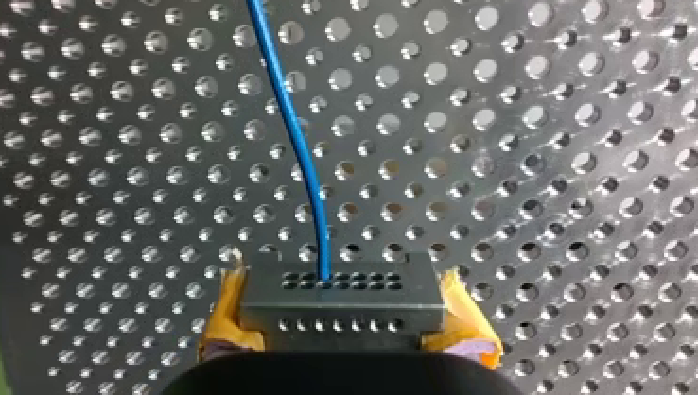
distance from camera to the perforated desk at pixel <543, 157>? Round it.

I'd estimate 24 cm.

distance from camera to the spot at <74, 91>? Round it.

I'd estimate 26 cm.

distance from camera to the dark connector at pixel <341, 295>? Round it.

I'd estimate 11 cm.

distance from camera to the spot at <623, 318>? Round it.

I'd estimate 26 cm.

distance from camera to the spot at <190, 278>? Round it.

I'd estimate 28 cm.

